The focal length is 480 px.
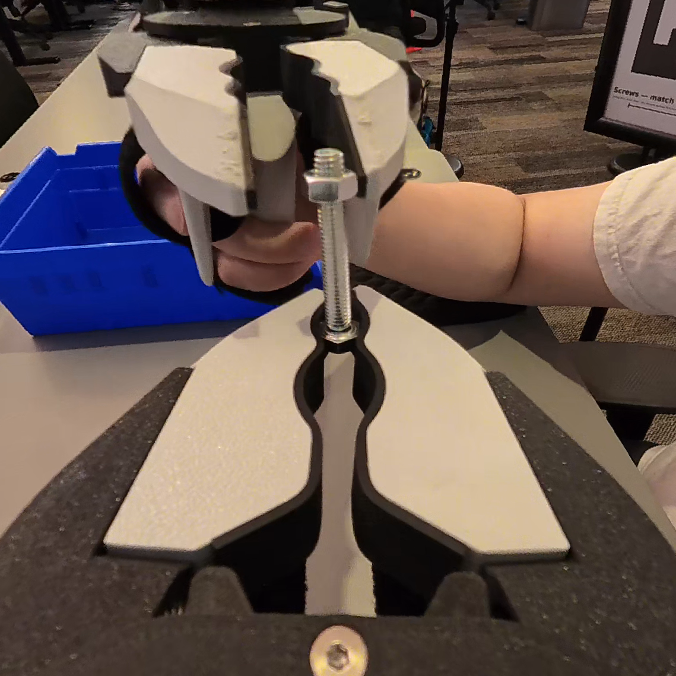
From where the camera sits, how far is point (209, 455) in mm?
77

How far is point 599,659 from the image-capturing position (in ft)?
0.177

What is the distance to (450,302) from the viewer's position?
17.10 inches

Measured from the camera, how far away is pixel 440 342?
0.105m

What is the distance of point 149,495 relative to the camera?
0.071 meters

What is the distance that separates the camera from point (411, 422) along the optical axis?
84mm

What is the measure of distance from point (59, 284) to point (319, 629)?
1.422ft

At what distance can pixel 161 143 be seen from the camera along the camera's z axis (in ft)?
0.333

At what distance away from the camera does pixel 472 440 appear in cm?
8.1

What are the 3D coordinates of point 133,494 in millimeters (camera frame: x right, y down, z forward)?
(-30, 23, 71)

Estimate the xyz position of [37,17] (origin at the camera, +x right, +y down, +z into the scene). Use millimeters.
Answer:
(-2921, -3130, 4603)

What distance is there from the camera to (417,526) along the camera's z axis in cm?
6.7

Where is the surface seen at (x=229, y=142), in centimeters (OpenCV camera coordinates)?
(-2.1, -3.8, 9.2)
